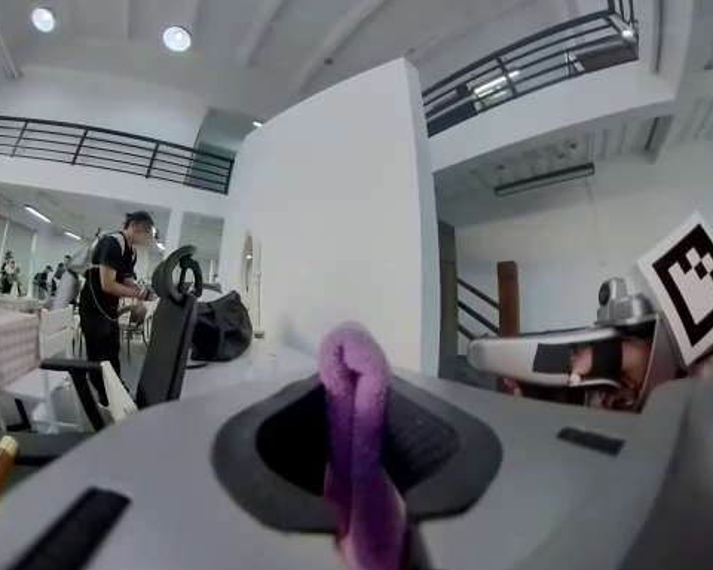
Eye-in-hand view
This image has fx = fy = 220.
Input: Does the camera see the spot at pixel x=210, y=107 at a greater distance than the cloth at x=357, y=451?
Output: Yes
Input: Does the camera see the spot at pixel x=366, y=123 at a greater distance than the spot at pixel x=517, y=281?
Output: No
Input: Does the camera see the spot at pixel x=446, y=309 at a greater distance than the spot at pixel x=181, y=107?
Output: No
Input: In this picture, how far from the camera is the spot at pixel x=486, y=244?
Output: 2.79 meters
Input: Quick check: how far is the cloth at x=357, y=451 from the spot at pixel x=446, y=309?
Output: 0.67 meters
